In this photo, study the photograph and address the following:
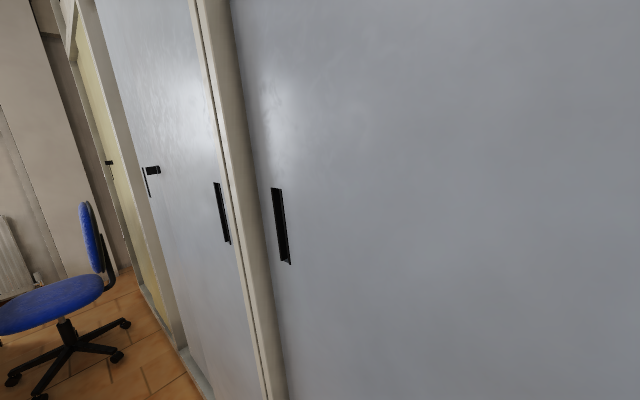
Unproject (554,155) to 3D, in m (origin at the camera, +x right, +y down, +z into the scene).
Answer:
(0.164, -0.031, 0.175)

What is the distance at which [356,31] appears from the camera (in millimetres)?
255

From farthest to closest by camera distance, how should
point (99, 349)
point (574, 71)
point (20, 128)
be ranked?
1. point (20, 128)
2. point (99, 349)
3. point (574, 71)

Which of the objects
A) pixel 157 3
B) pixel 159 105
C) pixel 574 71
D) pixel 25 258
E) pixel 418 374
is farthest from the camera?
pixel 25 258

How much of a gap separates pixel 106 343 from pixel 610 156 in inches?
94.89

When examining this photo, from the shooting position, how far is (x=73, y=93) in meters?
2.260

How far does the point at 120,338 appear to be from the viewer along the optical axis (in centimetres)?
169.9

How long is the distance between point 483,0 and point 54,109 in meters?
3.057

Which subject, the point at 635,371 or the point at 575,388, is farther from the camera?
the point at 575,388

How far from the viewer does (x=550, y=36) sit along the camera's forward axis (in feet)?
0.535

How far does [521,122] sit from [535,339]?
0.590 ft

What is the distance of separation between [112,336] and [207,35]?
219.1cm

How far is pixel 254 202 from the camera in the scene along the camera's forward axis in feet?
1.535

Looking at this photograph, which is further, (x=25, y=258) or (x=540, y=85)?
(x=25, y=258)

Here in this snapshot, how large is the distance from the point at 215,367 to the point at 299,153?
3.309 feet

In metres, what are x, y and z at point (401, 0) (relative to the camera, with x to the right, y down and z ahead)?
(0.071, -0.175, 0.219)

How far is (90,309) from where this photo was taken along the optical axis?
203.9 cm

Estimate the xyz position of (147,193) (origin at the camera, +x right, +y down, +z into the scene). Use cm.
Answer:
(-81.1, -3.1, 117.7)

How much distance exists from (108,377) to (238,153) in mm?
1803

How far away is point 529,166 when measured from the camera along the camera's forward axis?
0.186 meters

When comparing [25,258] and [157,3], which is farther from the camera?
[25,258]

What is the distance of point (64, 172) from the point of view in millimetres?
2163

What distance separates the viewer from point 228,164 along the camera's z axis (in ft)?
1.431
